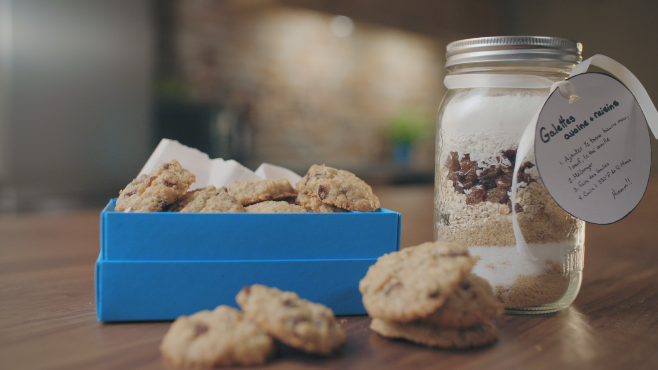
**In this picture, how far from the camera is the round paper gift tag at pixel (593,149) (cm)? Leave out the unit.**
38.4

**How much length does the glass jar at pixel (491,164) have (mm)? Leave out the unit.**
173

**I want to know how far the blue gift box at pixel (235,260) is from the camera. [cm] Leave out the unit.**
36.7

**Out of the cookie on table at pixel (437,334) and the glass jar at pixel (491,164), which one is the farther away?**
glass jar

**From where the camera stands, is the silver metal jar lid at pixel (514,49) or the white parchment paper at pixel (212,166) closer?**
silver metal jar lid

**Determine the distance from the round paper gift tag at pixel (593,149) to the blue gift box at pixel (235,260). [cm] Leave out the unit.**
23.0

